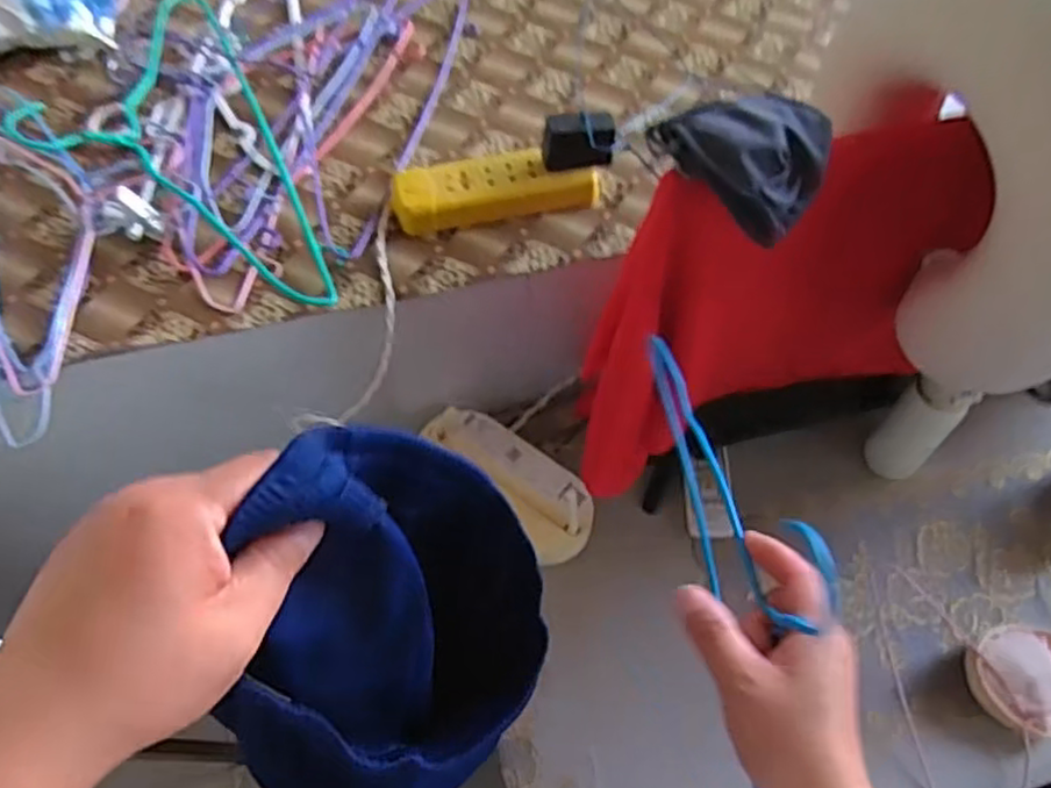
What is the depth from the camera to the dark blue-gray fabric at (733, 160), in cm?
52.9
